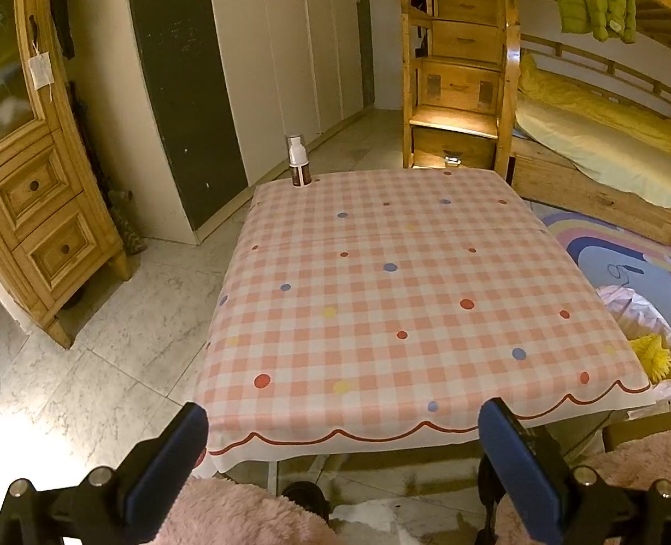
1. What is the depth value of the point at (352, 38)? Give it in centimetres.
202.8 centimetres.
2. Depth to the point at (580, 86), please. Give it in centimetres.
177.6 centimetres.
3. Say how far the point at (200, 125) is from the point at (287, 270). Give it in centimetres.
101.2 centimetres.
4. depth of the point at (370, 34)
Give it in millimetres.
2278 millimetres.
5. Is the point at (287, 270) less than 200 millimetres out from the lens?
No.
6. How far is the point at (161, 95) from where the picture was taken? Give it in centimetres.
90.6 centimetres.
